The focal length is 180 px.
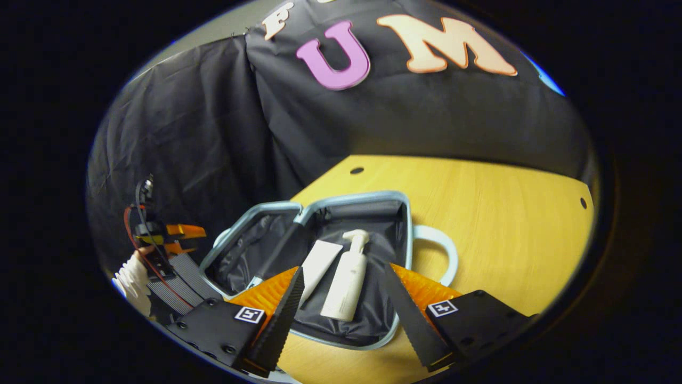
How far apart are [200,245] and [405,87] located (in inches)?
46.84

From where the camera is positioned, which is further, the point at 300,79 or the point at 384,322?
the point at 300,79

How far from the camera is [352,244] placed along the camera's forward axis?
0.996 ft

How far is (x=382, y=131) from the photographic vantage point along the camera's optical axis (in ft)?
1.908

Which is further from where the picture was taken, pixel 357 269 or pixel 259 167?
pixel 259 167

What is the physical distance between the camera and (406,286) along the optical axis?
0.302ft

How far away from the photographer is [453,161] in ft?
1.635

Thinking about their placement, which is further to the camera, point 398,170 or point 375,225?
point 398,170

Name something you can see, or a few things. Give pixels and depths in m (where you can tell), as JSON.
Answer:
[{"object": "white sleeve", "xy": [128, 285]}, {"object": "white pump bottle", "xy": [346, 285], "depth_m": 0.231}, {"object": "wooden counter", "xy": [505, 213]}, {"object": "white tube", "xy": [318, 265], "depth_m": 0.300}, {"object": "pale handle", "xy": [453, 257], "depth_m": 0.192}]

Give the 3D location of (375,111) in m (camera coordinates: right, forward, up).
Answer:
(0.125, 0.534, 0.346)

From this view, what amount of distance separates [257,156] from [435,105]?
861 millimetres

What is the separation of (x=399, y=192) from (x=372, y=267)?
0.172m

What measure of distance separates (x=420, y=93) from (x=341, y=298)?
0.612 metres

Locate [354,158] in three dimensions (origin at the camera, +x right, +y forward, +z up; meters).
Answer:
(0.063, 0.787, 0.209)

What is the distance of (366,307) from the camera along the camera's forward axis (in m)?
0.210

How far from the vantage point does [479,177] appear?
0.385 metres

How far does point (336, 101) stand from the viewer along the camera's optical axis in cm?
58.5

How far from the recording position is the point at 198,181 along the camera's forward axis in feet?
2.020
